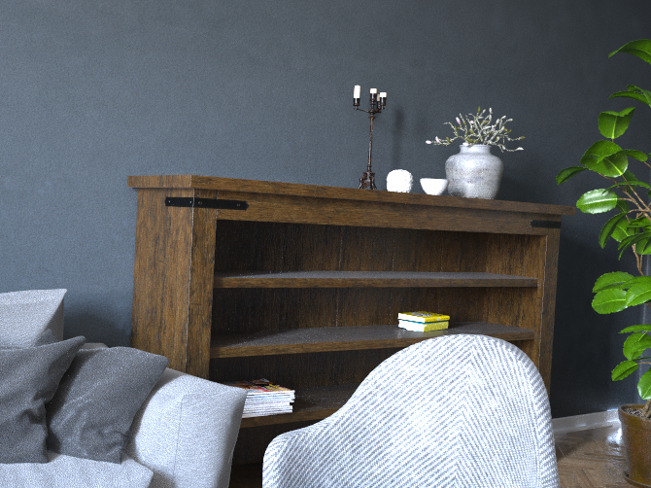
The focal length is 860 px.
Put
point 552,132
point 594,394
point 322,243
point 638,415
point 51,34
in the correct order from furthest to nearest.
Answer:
1. point 594,394
2. point 552,132
3. point 638,415
4. point 322,243
5. point 51,34

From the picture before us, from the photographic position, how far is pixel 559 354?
180 inches

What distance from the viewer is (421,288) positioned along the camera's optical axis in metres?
3.87

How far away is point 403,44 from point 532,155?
995mm

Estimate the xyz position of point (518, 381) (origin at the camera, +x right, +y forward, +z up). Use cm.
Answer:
(40, 182, -29)

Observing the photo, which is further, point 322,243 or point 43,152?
point 322,243

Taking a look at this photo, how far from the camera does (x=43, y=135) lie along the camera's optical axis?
2811 millimetres

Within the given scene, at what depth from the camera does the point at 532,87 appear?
4.33 meters

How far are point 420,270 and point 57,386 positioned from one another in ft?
6.59

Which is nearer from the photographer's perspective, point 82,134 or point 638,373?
point 82,134

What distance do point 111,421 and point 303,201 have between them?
109cm

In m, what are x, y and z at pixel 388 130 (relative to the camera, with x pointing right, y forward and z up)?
(0.27, 3.75, 0.49)

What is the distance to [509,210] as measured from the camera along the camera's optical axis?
3.55 meters

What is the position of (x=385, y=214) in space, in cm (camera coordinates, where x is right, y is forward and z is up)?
(22, 320, 11)

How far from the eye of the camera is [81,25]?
9.42 ft

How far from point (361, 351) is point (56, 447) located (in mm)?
1727

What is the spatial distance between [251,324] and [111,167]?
2.67 ft

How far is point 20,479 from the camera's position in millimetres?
1996

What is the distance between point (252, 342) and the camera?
2984 millimetres

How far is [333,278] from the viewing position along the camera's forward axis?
10.2 feet

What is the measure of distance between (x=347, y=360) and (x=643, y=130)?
2.41 meters

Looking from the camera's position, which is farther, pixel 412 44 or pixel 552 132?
pixel 552 132

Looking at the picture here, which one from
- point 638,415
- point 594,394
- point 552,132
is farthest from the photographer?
point 594,394
